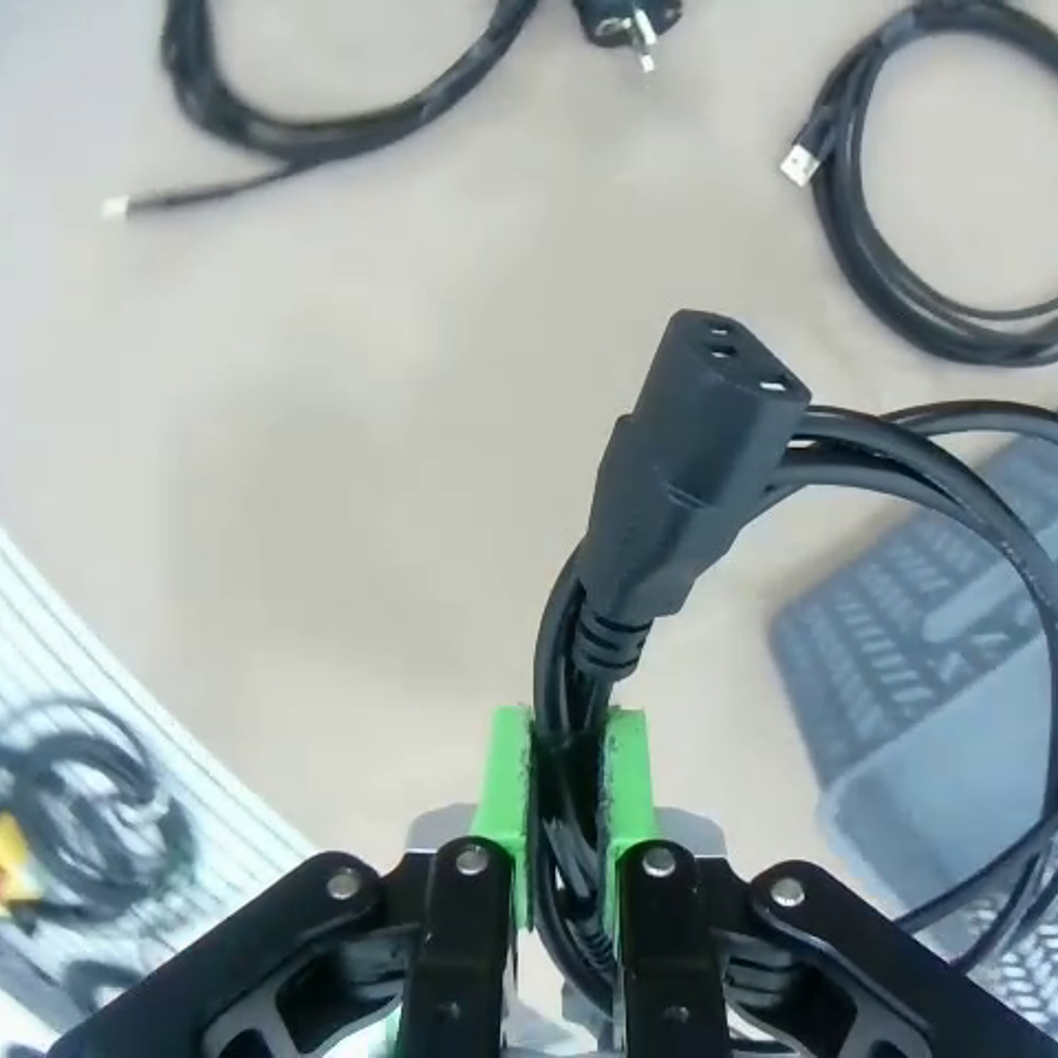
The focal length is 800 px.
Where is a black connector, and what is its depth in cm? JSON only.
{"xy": [691, 461], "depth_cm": 10.0}
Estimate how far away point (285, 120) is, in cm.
25.5
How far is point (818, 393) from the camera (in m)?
0.332
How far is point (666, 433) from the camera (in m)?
0.101
